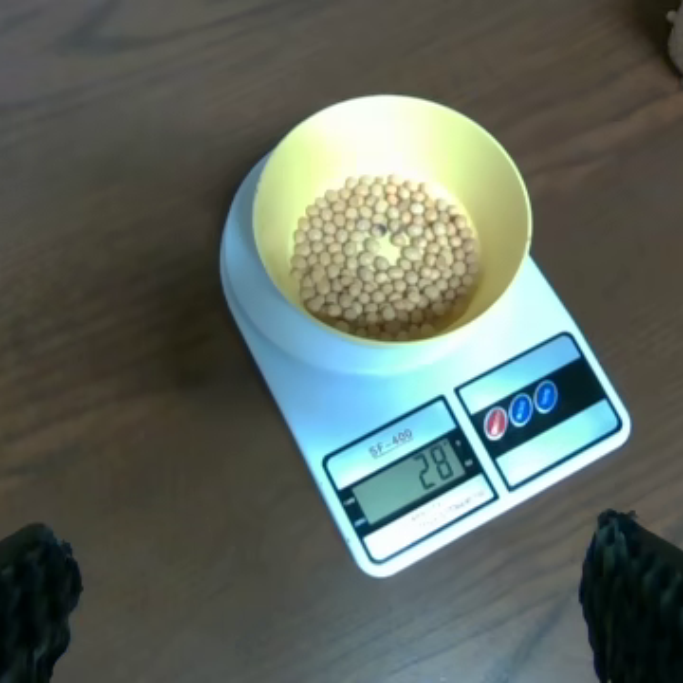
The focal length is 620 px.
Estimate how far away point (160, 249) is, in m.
0.350
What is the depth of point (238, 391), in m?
0.324
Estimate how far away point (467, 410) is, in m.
0.299
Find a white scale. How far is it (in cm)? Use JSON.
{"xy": [437, 437], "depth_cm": 29.6}
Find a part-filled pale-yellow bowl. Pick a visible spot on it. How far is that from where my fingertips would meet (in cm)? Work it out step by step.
Where the fingertips would meet: at (324, 561), depth ≈ 9.5 cm
Part-filled pale-yellow bowl: at (384, 133), depth ≈ 29.4 cm
Forward = object depth − fingertip depth = 29.4 − 9.5 = 19.9 cm
Right of the fingertips ≈ 2.6 cm
Down from the fingertips ≈ -13.4 cm
Distance = √(forward² + right² + down²) = √(19.9² + 2.6² + (-13.4)²) = 24.1 cm
